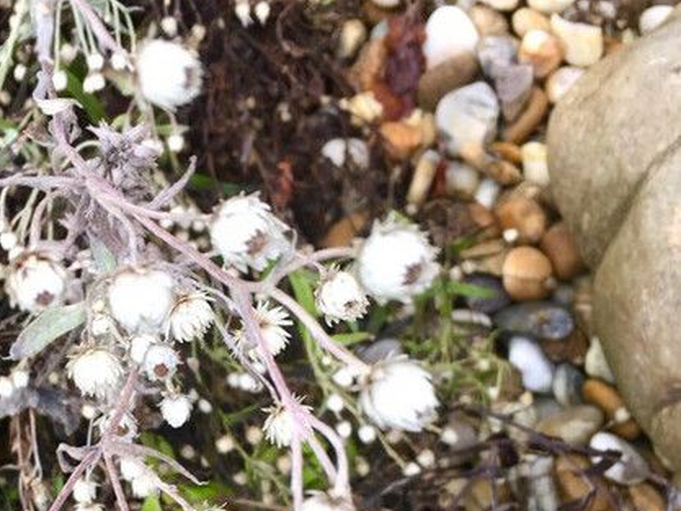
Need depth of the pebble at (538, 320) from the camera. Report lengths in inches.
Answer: 22.7 in
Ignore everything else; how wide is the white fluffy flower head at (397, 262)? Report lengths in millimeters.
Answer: 15 mm
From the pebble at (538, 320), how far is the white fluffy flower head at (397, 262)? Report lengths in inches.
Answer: 9.2 in
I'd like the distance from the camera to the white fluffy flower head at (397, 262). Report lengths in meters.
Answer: 0.353 m
